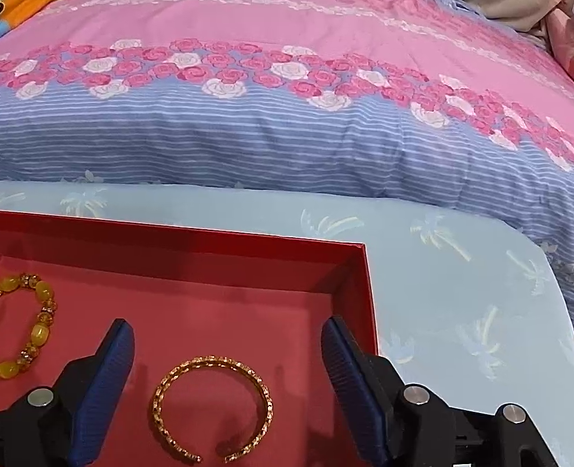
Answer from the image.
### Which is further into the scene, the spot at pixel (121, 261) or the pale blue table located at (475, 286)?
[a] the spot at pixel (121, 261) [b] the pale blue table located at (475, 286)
b

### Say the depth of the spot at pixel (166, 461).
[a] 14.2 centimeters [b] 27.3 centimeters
a

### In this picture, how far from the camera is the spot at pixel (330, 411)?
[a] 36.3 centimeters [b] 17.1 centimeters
b

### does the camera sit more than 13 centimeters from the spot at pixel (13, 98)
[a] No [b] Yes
b

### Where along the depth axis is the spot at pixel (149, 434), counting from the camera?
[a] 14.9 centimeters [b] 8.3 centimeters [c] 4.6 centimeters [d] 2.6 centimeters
a

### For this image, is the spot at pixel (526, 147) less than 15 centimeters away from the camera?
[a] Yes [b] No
b

